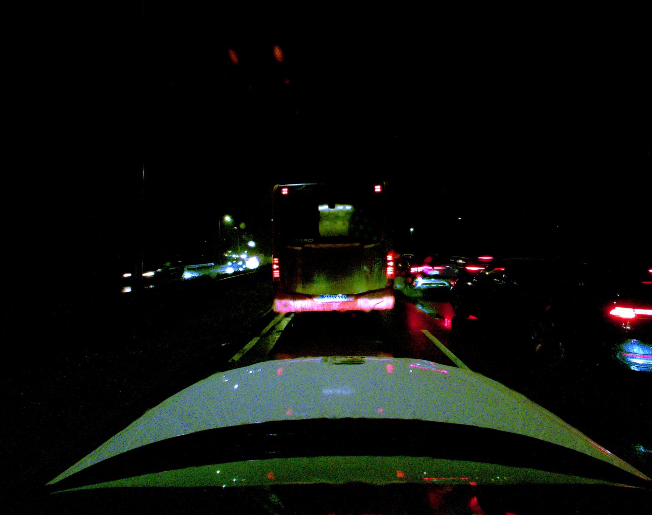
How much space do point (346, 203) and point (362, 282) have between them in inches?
63.2

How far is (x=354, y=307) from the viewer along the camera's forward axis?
17.9 ft

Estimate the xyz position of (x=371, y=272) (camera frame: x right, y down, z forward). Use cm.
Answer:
(94, 29, 547)

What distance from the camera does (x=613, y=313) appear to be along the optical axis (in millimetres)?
2774

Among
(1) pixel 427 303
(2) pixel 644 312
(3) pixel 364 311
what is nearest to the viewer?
(2) pixel 644 312

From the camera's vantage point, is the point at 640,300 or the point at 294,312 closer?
the point at 640,300

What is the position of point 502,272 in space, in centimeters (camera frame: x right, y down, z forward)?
(325, 27, 482)

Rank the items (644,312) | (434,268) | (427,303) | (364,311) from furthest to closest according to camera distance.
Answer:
1. (434,268)
2. (427,303)
3. (364,311)
4. (644,312)

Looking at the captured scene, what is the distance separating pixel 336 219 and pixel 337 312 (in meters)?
1.86

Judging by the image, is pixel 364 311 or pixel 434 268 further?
pixel 434 268

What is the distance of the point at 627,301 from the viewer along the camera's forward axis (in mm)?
2719

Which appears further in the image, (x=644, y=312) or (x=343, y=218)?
(x=343, y=218)

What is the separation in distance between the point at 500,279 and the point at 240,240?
2826 inches

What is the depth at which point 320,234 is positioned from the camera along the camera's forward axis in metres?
5.53

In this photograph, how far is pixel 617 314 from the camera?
2.76 m

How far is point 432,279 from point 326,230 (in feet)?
19.5

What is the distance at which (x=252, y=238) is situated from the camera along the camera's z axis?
6241cm

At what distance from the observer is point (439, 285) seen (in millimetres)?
9852

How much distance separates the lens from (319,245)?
18.1ft

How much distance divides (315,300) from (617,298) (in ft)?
14.3

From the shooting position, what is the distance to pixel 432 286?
9815 millimetres

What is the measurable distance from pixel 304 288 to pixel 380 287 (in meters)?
1.55

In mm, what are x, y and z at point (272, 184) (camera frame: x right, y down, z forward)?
(-1087, -1492, 5598)
